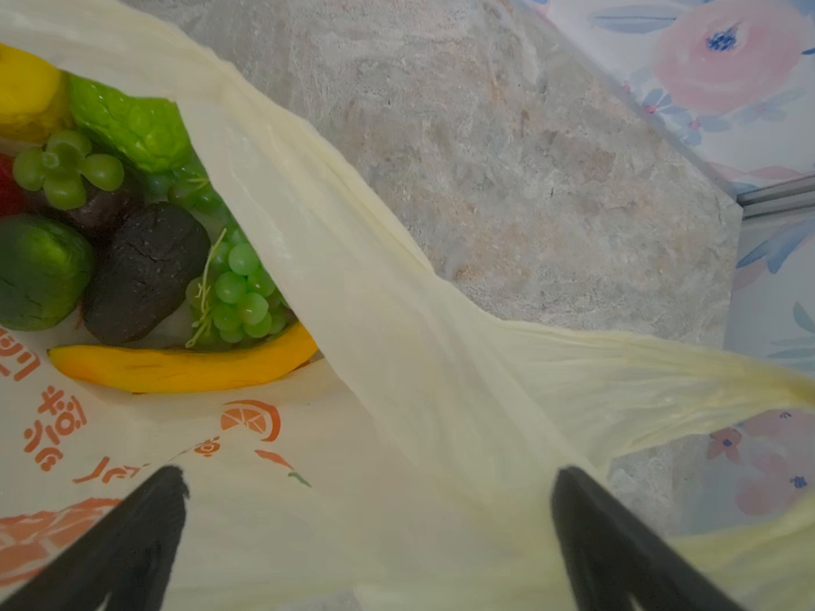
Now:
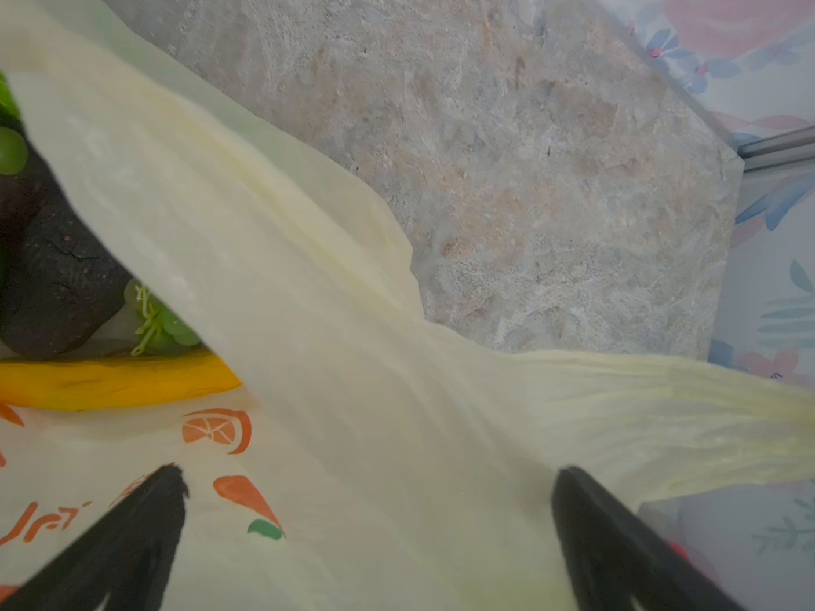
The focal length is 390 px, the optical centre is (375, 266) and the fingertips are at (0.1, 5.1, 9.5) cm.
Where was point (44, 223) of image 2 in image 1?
[129, 230]
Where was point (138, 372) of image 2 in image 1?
[190, 361]
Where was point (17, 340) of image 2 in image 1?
[98, 325]
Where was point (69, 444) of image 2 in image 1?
[128, 421]
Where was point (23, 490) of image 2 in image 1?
[99, 446]
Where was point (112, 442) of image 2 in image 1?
[160, 424]
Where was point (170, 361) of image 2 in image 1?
[217, 355]
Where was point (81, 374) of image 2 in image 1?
[144, 359]
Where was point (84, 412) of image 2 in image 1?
[141, 396]
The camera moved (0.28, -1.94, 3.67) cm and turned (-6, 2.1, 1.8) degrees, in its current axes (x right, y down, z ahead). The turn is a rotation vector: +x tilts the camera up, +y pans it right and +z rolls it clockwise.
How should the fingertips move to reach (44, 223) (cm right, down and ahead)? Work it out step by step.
Same point in image 1: (129, 230)
Lens distortion: small
With the camera's turn undone = (129, 230) rotated by (6, -2.1, -1.8) degrees = (103, 195)
Shift in x = 103 - 44 = 59 px
Pixels from centre = 103 - 375 = -272 px
Depth = (focal length · move right - pixels from centre · move ahead) / shift = (390 · 0.28 - (-272) · 3.67) / 59 = (109.2 - (-998.24)) / 59 = 1107.44 / 59 = 18.8 cm
Right of the camera ≈ -15.9 cm
Down from the camera ≈ -1.9 cm
Offset = (right, down, depth) - fingertips = (-15.9, -1.9, 18.8) - (0.1, 5.1, 9.5) = (-16.0, -7.0, 9.3) cm
Between the fingers? no
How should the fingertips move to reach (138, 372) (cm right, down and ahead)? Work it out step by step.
Same point in image 1: (190, 361)
Lens distortion: small
With the camera's turn undone = (190, 361) rotated by (6, -2.1, -1.8) degrees = (179, 326)
Shift in y = 326 - 372 = -46 px
Pixels from centre = 326 - 266 = 60 px
Depth = (focal length · move down - pixels from centre · move ahead) / shift = (390 · (-1.94) - 60 · 3.67) / (-46) = (-756.6 - 220.2) / (-46) = -976.8 / (-46) = 21.2 cm
Right of the camera ≈ -12.8 cm
Down from the camera ≈ 5.4 cm
Offset = (right, down, depth) - fingertips = (-12.8, 5.4, 21.2) - (0.1, 5.1, 9.5) = (-12.9, 0.3, 11.7) cm
Between the fingers? no
